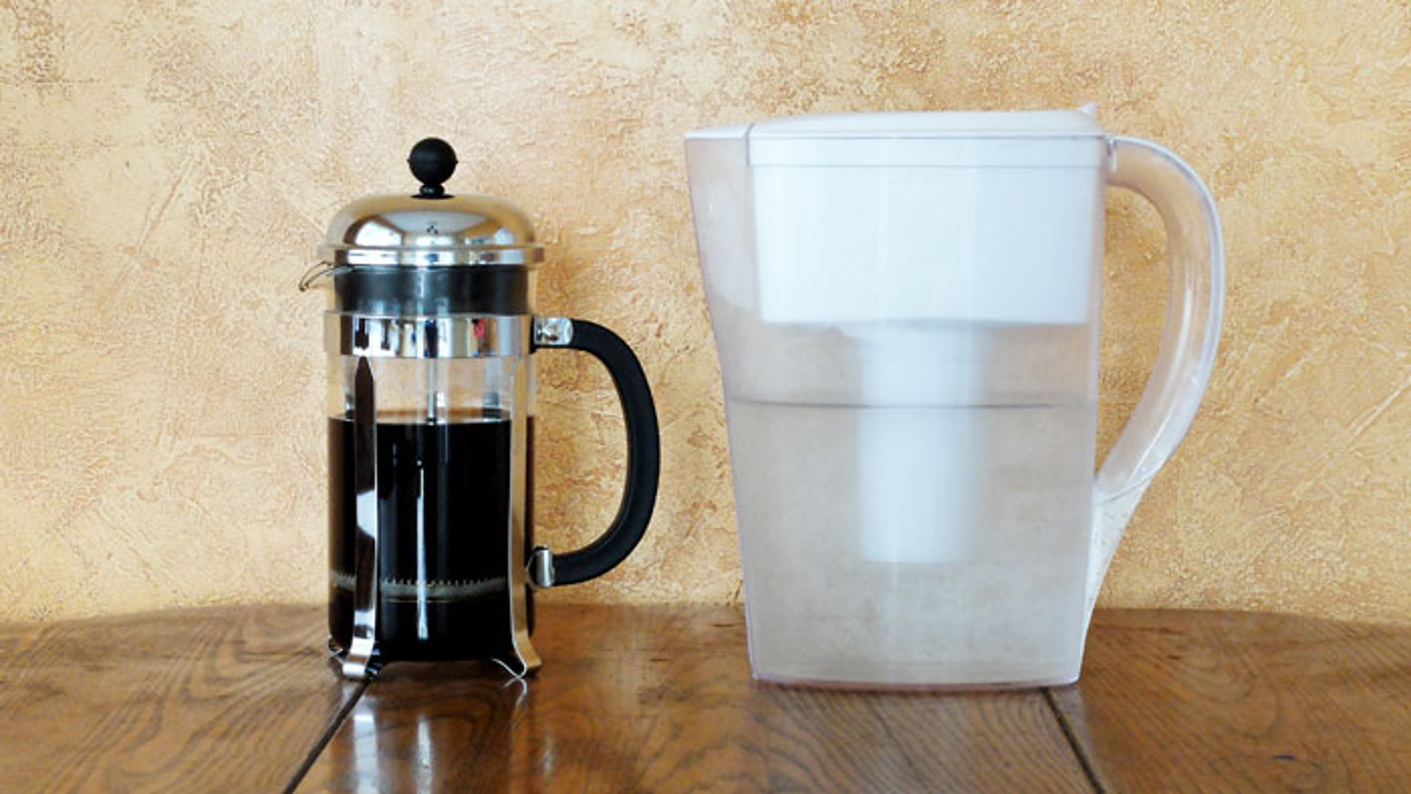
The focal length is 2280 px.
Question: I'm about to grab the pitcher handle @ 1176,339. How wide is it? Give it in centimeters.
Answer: ~2.5 centimetres

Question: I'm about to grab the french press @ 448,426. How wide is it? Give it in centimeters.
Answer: ~15.1 centimetres

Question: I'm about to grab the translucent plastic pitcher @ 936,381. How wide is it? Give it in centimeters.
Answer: ~26.1 centimetres

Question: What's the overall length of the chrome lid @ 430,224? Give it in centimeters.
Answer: ~9.4 centimetres

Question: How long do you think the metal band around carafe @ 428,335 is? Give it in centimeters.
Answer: ~9.6 centimetres

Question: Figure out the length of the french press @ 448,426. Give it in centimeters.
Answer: ~24.2 centimetres

